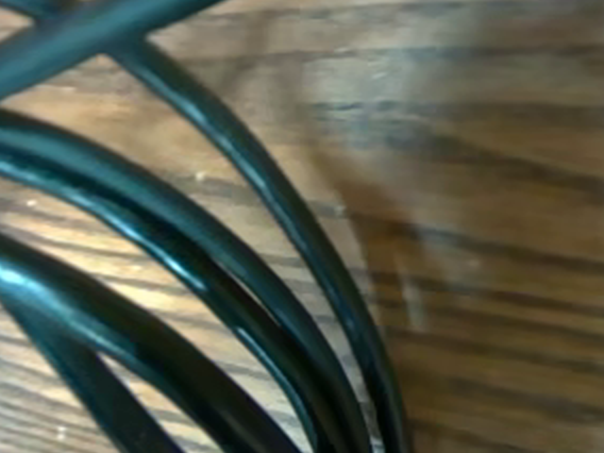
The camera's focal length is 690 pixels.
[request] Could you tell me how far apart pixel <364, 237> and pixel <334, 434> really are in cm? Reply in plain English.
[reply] Close to 3 cm.
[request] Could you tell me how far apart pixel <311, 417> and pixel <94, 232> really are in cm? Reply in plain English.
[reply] Close to 5 cm.
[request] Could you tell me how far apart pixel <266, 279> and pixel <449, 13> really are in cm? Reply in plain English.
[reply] Close to 4 cm.
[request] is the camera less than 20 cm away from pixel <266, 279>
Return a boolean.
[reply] True
